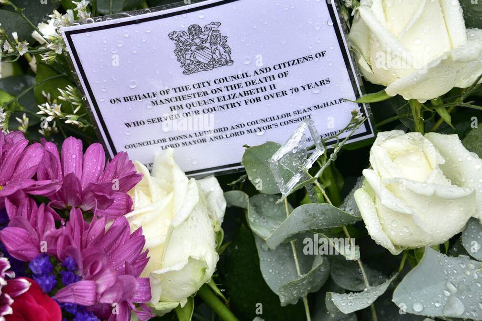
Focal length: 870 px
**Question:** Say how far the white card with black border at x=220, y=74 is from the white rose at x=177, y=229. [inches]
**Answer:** 2.9 inches

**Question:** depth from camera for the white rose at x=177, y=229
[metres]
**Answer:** 0.359 metres

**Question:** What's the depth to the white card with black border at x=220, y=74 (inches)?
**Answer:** 15.1 inches

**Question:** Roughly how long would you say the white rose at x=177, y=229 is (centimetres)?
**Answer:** 6.6 centimetres

